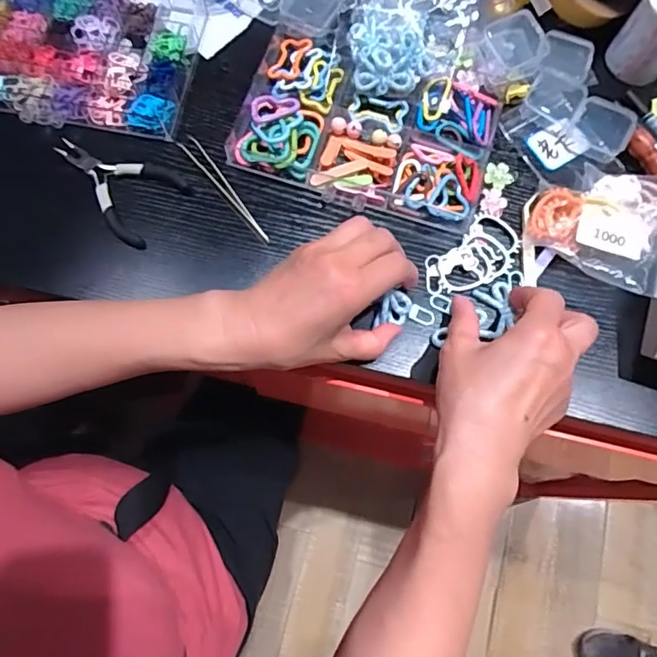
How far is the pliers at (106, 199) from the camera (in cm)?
43.9
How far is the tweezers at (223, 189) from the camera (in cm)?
43.5
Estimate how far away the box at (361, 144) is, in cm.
45.3
